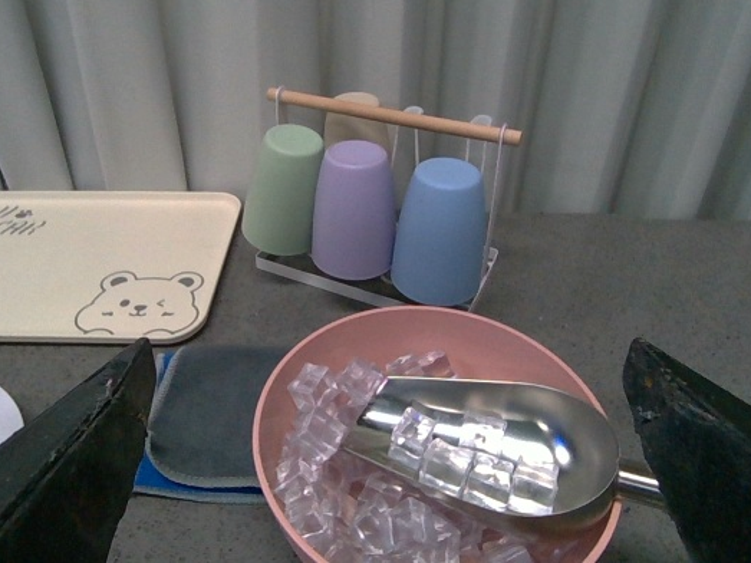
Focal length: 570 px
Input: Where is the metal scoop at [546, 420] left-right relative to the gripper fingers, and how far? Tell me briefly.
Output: 111 mm right, approximately.
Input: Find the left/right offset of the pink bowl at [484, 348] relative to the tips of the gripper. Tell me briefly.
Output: Maybe 97 mm right.
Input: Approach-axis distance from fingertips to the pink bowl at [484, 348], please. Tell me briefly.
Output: The pink bowl at [484, 348]: 224 mm.
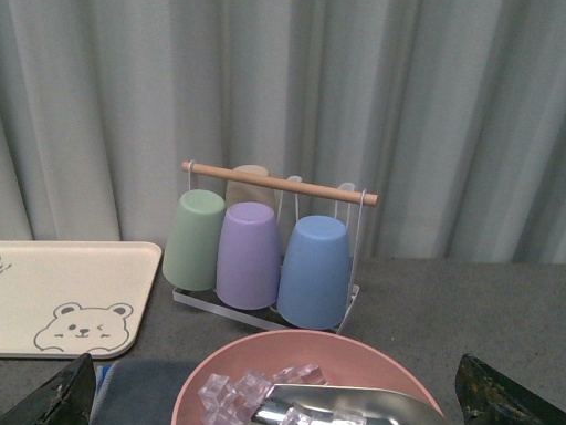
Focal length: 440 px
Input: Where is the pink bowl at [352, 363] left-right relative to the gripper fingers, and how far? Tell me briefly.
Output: 100 mm right, approximately.
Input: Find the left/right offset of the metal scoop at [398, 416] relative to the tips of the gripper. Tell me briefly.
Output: Maybe 112 mm right.
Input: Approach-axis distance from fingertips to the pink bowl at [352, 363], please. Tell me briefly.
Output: The pink bowl at [352, 363]: 221 mm.
